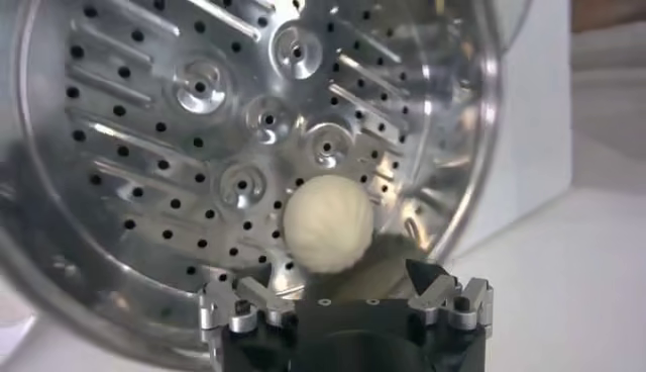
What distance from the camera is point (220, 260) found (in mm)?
255

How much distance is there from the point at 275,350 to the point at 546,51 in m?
0.62

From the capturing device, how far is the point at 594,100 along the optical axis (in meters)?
1.00

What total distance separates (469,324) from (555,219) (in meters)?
0.57

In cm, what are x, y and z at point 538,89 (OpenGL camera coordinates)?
(35.4, 17.0, -54.7)

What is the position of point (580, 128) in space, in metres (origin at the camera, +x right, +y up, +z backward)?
(0.675, 0.167, -0.870)

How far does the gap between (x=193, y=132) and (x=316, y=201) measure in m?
0.10

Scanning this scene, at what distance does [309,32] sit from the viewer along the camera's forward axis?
23.8 cm

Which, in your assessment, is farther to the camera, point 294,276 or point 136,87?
point 294,276

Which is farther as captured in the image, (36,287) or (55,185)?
(55,185)

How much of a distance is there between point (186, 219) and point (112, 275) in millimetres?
58

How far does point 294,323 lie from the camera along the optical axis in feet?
0.49

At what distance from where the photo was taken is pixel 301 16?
233 millimetres

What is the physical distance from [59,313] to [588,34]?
1.50m

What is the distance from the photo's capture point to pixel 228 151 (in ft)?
0.78

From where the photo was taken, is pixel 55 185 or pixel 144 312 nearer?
pixel 55 185

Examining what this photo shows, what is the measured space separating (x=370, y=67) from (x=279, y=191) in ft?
0.40

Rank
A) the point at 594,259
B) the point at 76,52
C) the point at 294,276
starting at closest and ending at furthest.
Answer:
1. the point at 76,52
2. the point at 294,276
3. the point at 594,259

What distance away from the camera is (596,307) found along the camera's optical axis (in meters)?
0.44

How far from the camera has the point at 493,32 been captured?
212 mm

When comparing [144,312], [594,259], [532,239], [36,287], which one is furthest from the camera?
[532,239]

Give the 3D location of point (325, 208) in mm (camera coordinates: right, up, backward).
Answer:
(0, -12, -240)

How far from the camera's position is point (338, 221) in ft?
0.79
